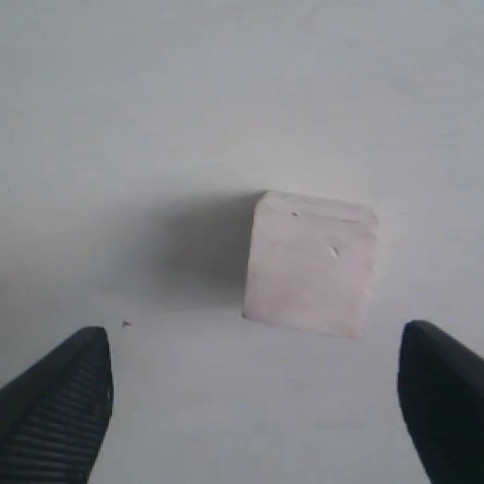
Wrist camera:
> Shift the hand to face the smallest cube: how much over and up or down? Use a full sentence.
Aiming the tool tip at the smallest cube without moving forward requires 19 millimetres right and 12 millimetres up.
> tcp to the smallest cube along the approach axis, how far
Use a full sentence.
The gripper's remaining advance to be level with the smallest cube is 45 millimetres.
